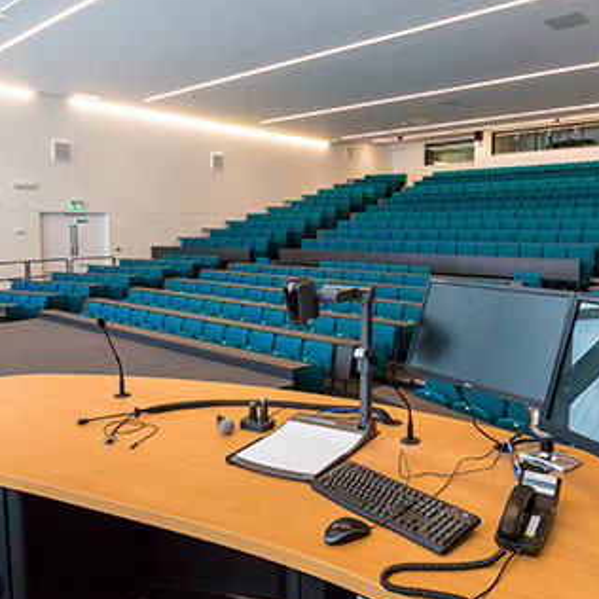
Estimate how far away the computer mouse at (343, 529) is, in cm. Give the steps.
Edges: (322, 539), (369, 525)
Physical size parallel to the image plane: about 9.7 cm
Apparent size = sqrt((369 - 322)^2 + (539 - 525)^2) = 49 px
Focal length: about 540 px
Depth = focal length * physical size / apparent size = 540 * 9.7 / 49 = 106.9 cm
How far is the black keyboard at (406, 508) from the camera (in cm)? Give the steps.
Edges: (325, 472), (467, 540)
Physical size parallel to the image plane: about 33.4 cm
Apparent size = sqrt((467 - 325)^2 + (540 - 472)^2) = 157 px
Depth = focal length * physical size / apparent size = 540 * 33.4 / 157 = 114.9 cm
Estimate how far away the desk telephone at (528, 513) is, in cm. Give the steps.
Edges: (542, 473), (516, 553)
Physical size parallel to the image plane: about 16.5 cm
Apparent size = sqrt((542 - 516)^2 + (553 - 473)^2) = 84 px
Depth = focal length * physical size / apparent size = 540 * 16.5 / 84 = 106.1 cm
